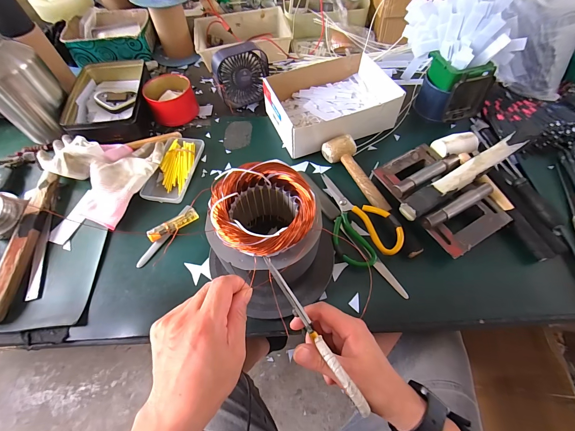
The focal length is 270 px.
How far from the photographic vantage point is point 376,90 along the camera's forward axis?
1.962ft

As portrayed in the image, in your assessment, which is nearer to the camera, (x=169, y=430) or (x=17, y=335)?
(x=169, y=430)

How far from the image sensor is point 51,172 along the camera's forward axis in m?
0.517

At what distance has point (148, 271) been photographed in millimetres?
444

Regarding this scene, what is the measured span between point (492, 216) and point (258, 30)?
773mm

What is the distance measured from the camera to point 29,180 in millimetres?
555

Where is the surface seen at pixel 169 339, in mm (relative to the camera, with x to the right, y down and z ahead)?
(-100, 105, 229)

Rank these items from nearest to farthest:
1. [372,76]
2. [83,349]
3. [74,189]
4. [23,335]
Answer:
[23,335] → [74,189] → [372,76] → [83,349]

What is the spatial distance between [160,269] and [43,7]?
0.865m

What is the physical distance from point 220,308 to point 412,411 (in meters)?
0.216

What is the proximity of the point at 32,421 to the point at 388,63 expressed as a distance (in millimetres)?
1660

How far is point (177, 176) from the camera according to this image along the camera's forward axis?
527mm

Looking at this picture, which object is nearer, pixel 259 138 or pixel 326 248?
pixel 326 248

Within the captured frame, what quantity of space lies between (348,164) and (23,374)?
144.5 centimetres

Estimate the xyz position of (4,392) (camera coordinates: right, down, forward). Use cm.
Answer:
(-108.1, 67.5, 103.2)

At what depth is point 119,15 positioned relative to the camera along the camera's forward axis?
774 mm

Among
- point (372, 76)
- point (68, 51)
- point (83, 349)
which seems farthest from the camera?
point (83, 349)

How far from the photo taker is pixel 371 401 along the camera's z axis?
263 millimetres

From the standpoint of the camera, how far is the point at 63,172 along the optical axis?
0.515m

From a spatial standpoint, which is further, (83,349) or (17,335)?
(83,349)

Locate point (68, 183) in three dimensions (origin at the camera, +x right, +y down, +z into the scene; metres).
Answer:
(-0.439, -0.064, 0.542)

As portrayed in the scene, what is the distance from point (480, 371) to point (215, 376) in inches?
38.28

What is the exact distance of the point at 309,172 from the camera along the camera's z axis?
0.533 meters
